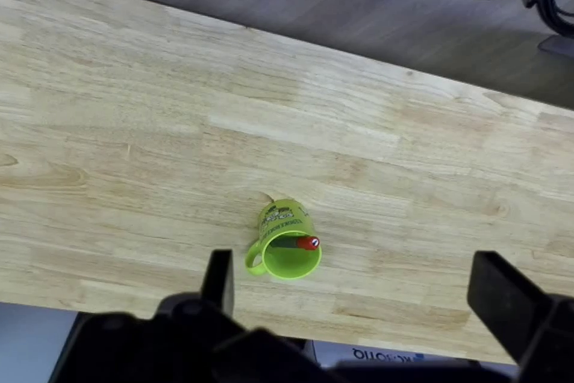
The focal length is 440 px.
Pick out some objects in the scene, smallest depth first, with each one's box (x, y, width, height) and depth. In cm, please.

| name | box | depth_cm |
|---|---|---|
| red and black marker | [270, 236, 49, 14] | 60.7 |
| green mug | [245, 199, 77, 80] | 64.5 |

